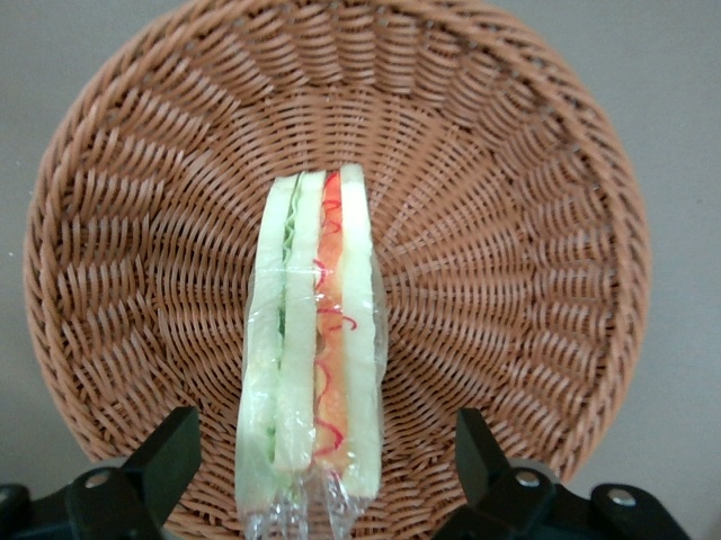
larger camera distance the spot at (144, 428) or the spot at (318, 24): spot at (144, 428)
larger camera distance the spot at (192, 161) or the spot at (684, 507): spot at (684, 507)
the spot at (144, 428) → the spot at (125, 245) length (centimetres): 10
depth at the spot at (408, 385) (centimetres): 25
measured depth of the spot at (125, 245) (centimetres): 23
